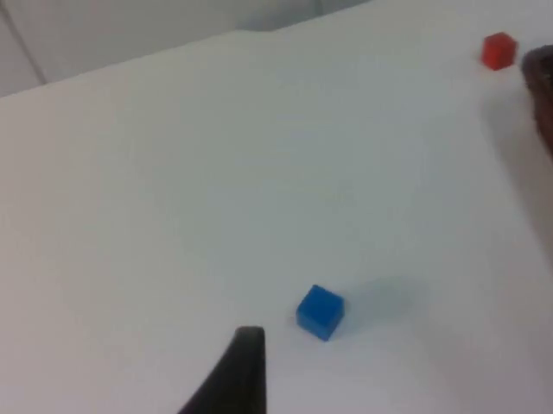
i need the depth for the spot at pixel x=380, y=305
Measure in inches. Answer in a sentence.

Seen from the camera, the spot at pixel x=380, y=305 lies at a depth of 17.6 in.

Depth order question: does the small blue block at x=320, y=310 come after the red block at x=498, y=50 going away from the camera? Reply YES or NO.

NO

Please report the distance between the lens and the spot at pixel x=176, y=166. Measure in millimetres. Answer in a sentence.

The range from the camera to the spot at pixel x=176, y=166 is 581 mm.

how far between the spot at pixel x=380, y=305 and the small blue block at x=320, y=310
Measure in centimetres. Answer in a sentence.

The direct distance between the spot at pixel x=380, y=305 and the small blue block at x=320, y=310 works out to 5.9 cm.

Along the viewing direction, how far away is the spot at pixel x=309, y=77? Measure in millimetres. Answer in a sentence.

The range from the camera to the spot at pixel x=309, y=77 is 662 mm.

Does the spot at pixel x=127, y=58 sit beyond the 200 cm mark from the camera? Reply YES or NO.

NO

